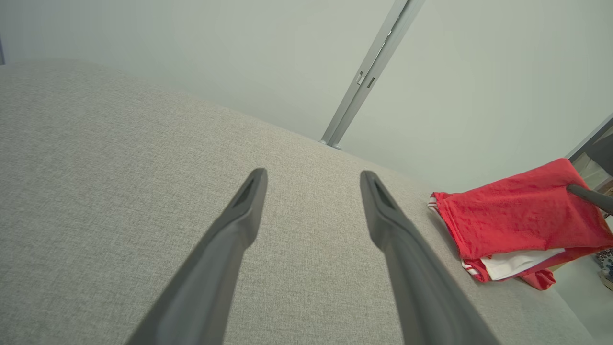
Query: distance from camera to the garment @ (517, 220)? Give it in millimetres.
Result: 342 mm
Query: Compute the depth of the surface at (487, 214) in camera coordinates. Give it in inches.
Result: 14.4 in
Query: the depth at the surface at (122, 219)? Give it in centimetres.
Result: 19.3 cm
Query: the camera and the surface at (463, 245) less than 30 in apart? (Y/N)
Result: Y
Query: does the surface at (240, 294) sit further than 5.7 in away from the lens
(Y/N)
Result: Y
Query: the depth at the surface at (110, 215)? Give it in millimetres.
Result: 190 mm
